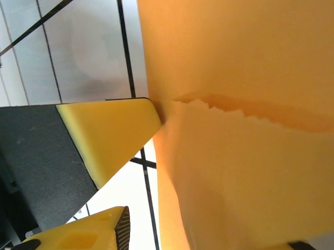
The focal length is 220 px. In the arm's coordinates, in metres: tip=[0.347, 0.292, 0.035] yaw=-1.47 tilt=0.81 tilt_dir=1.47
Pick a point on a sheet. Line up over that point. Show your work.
Sheet: pixel (239, 83)
Spot straight below the gripper: (189, 197)
Offset right in the image ≈ 0.020 m
Offset up in the image ≈ 0.054 m
Image right, in the arm's axes = (cos(yaw), sin(yaw)) = (cos(-1.47), sin(-1.47)) = (0.101, -0.995)
Image up, in the arm's axes = (-sin(yaw), cos(yaw)) = (0.995, 0.101)
Move = offset right × image right + offset up × image up = 0.020 × (0.101, -0.995) + 0.054 × (0.995, 0.101) = (0.056, -0.014) m
New position = tip + move = (0.347, 0.292) + (0.056, -0.014) = (0.403, 0.278) m
Distance to move = √(0.056² + (-0.014)²) = 0.058 m
Already lined up (within 0.02 m)? 0.058 ≥ 0.02, so no
